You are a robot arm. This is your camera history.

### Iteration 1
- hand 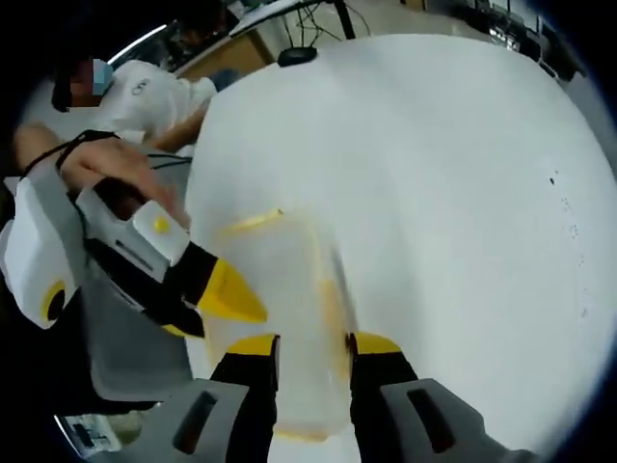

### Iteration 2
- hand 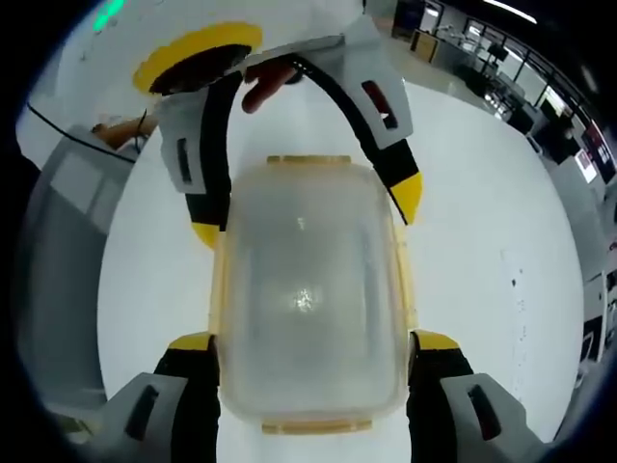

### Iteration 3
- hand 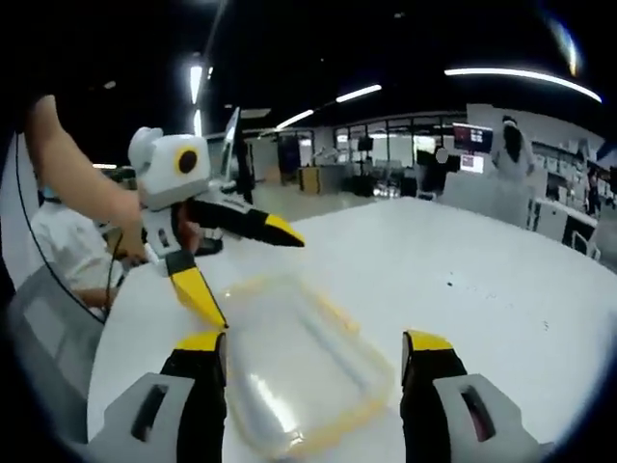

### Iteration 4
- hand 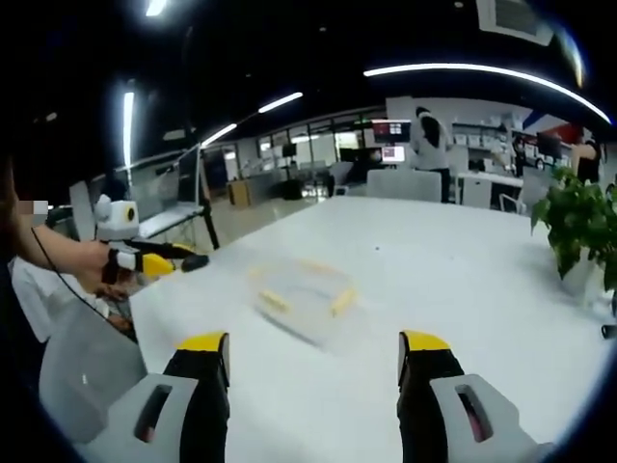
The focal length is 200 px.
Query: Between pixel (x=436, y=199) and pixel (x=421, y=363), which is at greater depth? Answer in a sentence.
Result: Comparing how far pixel (x=436, y=199) and pixel (x=421, y=363) are from the camera, the farther is pixel (x=436, y=199).
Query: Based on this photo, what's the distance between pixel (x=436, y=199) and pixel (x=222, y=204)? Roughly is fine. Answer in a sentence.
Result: The actual distance between pixel (x=436, y=199) and pixel (x=222, y=204) is close to 527 cm.
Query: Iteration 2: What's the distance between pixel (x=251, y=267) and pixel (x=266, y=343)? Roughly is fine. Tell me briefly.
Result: The Euclidean distance from pixel (x=251, y=267) to pixel (x=266, y=343) measures 6 cm.
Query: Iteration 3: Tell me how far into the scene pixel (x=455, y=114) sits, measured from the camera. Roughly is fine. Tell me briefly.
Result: Pixel (x=455, y=114) is at a depth of 334 cm.
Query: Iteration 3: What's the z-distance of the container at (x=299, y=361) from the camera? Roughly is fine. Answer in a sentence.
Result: Relative to the camera, the container at (x=299, y=361) sits at a depth of 20 cm.
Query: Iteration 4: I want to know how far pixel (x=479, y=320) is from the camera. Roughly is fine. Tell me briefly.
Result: The depth of pixel (x=479, y=320) is 24 cm.
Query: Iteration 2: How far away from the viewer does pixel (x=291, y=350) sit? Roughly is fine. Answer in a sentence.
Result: The estimated depth of pixel (x=291, y=350) from the camera is 14 cm.
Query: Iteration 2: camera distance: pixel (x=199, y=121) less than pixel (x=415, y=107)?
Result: yes
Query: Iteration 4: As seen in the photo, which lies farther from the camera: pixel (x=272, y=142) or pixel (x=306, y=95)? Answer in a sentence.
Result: Measured from the camera, the farther of pixel (x=272, y=142) and pixel (x=306, y=95) is pixel (x=272, y=142).
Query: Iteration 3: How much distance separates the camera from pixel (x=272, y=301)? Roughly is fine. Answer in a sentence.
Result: The distance from the camera to pixel (x=272, y=301) comes out to 30 cm.
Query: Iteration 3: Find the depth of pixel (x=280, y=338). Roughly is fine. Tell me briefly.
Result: Pixel (x=280, y=338) lies at roughly 23 cm from the camera.
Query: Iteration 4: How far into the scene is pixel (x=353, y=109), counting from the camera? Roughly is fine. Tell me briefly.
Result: Looking through the camera, pixel (x=353, y=109) is about 463 cm away.
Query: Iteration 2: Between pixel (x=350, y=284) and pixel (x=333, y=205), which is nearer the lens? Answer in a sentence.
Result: When pixel (x=333, y=205) and pixel (x=350, y=284) are compared by distance to the camera, the closer is pixel (x=350, y=284).
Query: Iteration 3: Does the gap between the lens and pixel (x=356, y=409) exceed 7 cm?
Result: yes
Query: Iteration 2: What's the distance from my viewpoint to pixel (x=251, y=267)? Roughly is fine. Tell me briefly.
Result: Along the camera's viewing axis, pixel (x=251, y=267) is 16 cm out.
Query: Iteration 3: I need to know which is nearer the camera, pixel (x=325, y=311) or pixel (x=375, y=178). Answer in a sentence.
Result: Checking pixel (x=325, y=311) against pixel (x=375, y=178), the one with less depth is pixel (x=325, y=311).
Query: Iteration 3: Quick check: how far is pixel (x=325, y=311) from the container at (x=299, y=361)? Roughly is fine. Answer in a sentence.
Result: In the real scene, pixel (x=325, y=311) and the container at (x=299, y=361) are separated by 9 cm, point to point.
